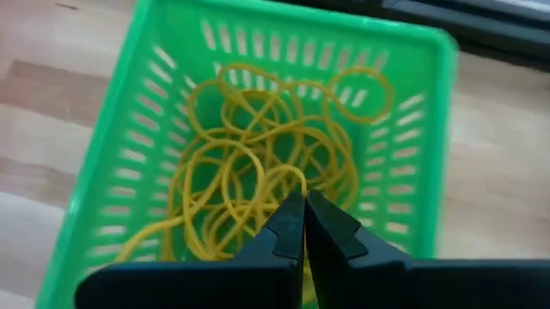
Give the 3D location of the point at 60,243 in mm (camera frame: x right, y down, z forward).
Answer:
(-67, 27, 84)

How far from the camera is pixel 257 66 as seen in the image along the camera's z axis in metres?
0.130

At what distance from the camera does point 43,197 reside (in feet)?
0.471

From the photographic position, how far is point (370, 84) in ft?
0.407

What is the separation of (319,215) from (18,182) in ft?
0.532

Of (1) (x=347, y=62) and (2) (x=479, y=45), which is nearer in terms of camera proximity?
(1) (x=347, y=62)

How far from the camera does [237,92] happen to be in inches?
5.55

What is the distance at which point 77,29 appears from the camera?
16.2cm

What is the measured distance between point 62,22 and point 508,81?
0.846 feet

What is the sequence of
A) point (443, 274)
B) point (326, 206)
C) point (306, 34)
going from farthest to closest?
point (306, 34)
point (326, 206)
point (443, 274)

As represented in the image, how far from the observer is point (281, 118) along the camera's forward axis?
0.143m

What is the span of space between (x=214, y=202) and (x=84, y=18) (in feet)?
0.448

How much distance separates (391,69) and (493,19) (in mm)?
83

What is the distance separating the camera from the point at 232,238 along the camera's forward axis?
5.17 inches

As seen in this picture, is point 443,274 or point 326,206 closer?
point 443,274

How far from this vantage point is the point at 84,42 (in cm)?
16.0

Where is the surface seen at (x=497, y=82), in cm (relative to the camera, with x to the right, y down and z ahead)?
(12.0, -4.0, 15.3)

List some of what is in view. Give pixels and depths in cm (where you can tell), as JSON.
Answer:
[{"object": "thin yellow strand", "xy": [300, 182]}, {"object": "green basket", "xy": [257, 154], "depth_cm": 13.7}]
